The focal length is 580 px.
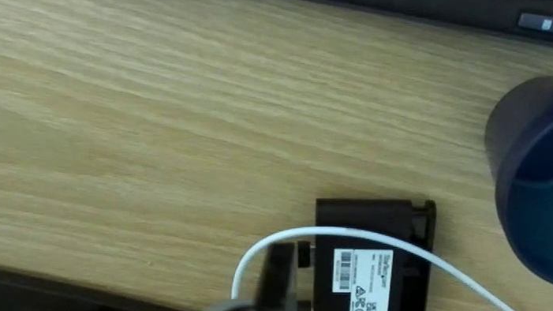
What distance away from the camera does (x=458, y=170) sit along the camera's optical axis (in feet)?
0.932

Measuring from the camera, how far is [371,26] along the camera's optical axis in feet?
0.878

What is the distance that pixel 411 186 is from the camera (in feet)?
0.955

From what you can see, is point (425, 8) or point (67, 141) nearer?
point (425, 8)

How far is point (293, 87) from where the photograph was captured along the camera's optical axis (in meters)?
0.283

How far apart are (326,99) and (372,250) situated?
0.256 feet

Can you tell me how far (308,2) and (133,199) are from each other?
0.451ft

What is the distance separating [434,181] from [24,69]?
0.207m

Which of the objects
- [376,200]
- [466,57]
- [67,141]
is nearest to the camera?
[466,57]

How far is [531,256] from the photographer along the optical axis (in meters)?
0.213

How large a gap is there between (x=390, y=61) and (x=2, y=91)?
0.190 m

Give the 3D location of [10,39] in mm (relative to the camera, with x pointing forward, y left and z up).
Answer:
(296, 124, 54)

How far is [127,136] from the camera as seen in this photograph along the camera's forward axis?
30.4 cm

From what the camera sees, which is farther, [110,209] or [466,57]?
[110,209]

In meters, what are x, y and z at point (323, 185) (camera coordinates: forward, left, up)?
(0.298, -0.024, -0.015)

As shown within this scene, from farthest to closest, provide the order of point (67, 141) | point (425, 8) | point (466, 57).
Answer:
point (67, 141), point (466, 57), point (425, 8)

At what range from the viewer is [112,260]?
0.332 meters

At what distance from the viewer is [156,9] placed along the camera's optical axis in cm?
28.0

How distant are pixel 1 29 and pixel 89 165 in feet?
0.242

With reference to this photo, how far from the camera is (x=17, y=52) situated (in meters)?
0.297

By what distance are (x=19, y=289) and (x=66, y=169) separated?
0.250ft

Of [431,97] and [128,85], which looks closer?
[431,97]

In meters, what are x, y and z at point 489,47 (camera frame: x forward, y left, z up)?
(0.262, -0.099, 0.050)
